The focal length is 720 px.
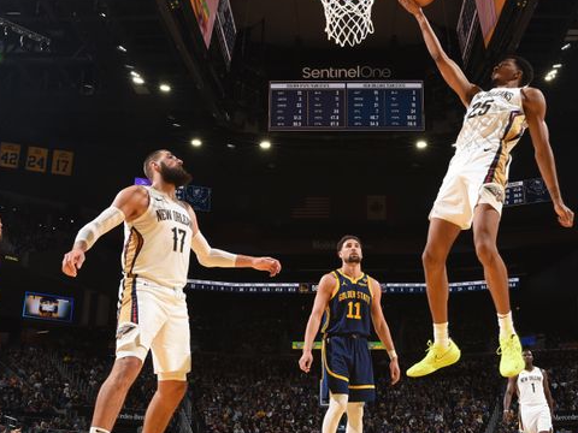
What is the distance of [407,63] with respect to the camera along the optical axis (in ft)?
66.8

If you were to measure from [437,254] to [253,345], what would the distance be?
26.2 m

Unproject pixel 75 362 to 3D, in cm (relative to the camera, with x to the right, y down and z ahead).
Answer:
(-754, 517, 2662)

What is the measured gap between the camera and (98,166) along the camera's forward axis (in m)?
26.1

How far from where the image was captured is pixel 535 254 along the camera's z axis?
2782 cm

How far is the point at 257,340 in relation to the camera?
30.2m

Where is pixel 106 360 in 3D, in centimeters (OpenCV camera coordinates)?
(-652, 516, 2691)

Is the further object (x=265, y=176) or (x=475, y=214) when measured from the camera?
(x=265, y=176)

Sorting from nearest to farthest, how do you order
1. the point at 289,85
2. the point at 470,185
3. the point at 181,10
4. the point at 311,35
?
the point at 470,185 < the point at 181,10 < the point at 289,85 < the point at 311,35

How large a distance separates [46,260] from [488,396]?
53.8 feet

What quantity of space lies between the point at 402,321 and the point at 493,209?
2609 cm

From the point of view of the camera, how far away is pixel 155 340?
4997 mm

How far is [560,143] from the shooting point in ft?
80.4

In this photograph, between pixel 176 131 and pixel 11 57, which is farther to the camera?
pixel 176 131

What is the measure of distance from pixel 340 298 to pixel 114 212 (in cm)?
318

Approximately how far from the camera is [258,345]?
30041mm

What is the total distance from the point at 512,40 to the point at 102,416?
11.4 m

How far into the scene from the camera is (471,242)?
27330mm

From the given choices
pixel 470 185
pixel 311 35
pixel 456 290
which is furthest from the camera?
pixel 456 290

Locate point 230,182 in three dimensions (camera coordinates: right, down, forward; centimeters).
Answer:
(-215, -129, 2713)

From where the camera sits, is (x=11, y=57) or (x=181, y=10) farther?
(x=11, y=57)

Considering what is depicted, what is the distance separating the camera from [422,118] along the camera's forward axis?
620 inches

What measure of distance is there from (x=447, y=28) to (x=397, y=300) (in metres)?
15.4
